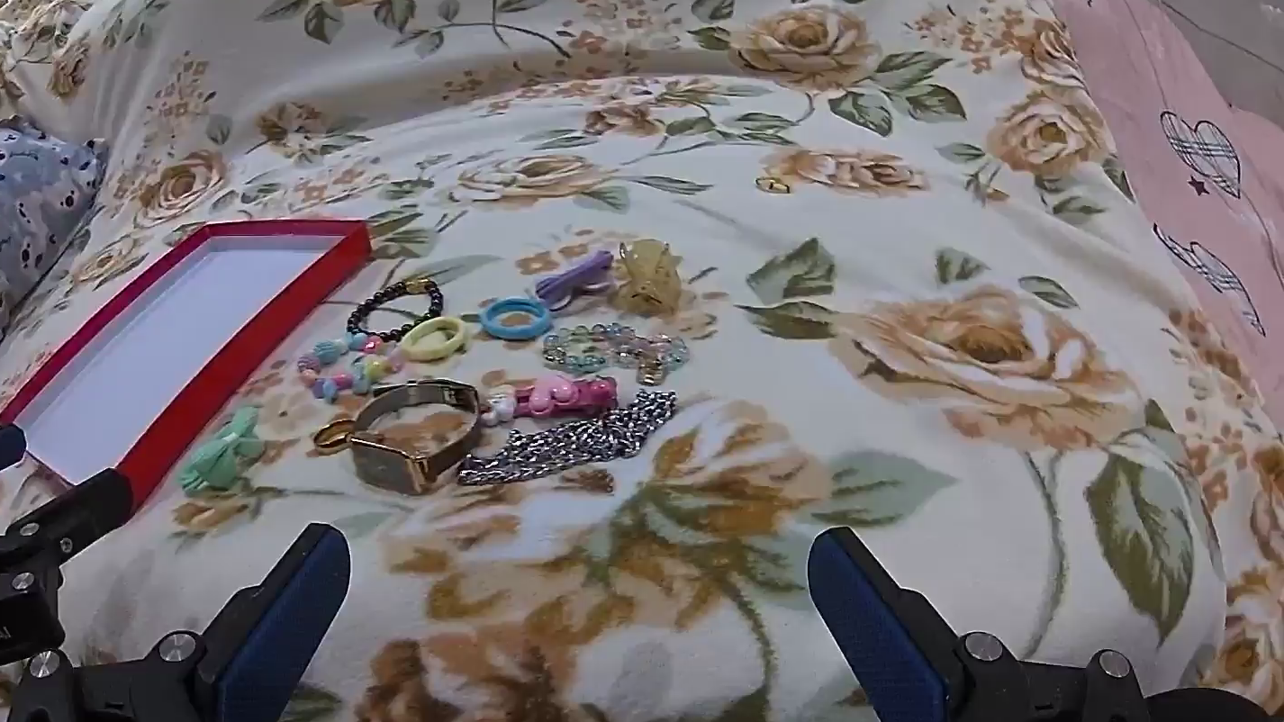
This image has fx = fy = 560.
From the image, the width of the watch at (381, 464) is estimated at 6 centimetres.
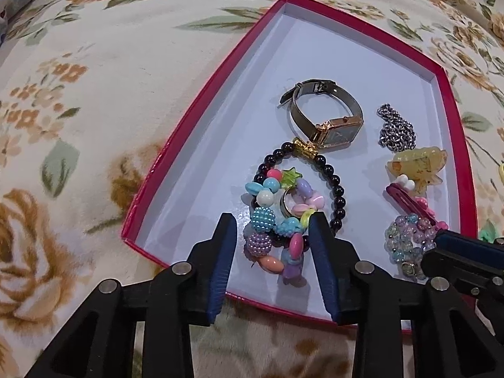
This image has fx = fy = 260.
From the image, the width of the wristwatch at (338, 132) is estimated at 6 centimetres.
